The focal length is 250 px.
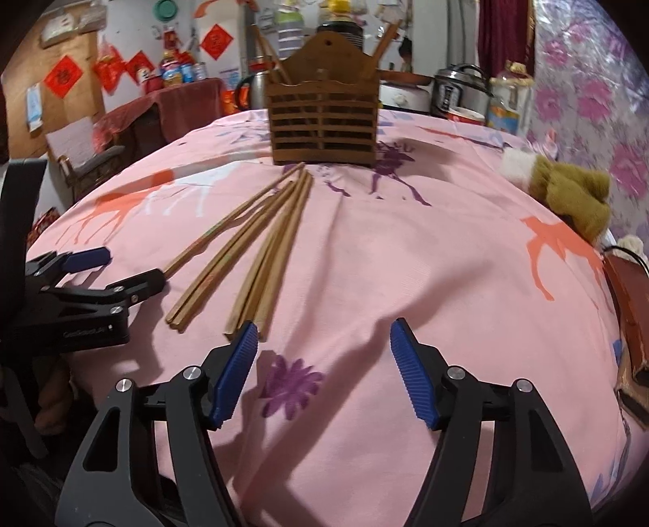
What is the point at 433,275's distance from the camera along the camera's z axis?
158 mm

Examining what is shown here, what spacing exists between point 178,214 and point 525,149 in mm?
749

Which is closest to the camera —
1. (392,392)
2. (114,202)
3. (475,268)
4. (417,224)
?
(392,392)

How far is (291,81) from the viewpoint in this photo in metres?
0.29

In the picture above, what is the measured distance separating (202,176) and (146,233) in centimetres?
13.5

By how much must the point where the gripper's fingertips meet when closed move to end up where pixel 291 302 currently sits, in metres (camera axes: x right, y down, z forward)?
(-0.021, -0.011, 0.018)

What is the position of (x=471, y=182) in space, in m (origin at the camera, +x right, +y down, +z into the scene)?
(0.191, -0.100, 0.273)

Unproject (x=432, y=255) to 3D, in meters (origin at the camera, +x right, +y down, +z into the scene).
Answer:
(0.079, -0.003, 0.172)

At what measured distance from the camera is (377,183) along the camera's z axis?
0.868ft

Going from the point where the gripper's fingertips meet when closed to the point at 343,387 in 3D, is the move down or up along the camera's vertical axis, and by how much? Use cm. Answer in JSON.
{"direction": "down", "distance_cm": 2.4}

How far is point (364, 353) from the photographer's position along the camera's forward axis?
11.9 cm

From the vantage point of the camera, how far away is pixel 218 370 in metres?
0.07

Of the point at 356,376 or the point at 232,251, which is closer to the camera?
the point at 356,376

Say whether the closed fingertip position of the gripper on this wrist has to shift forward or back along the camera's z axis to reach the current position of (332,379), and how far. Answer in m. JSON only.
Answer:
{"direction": "back", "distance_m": 0.020}

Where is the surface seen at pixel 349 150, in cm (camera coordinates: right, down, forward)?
(3.2, -14.1, 30.1)

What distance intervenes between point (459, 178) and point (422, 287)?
0.708 ft

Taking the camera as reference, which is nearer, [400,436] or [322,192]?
[400,436]

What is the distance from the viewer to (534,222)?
202 mm

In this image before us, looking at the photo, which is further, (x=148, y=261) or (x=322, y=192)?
(x=322, y=192)

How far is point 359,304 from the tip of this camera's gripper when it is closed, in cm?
2.6

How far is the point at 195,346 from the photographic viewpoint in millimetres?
123

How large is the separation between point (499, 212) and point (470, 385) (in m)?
0.23

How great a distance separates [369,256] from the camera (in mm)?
176

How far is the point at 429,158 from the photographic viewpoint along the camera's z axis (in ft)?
1.09

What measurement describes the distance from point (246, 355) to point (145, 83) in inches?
78.56

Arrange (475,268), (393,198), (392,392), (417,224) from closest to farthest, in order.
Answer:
(392,392) → (475,268) → (417,224) → (393,198)

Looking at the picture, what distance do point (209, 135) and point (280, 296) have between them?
0.56 meters
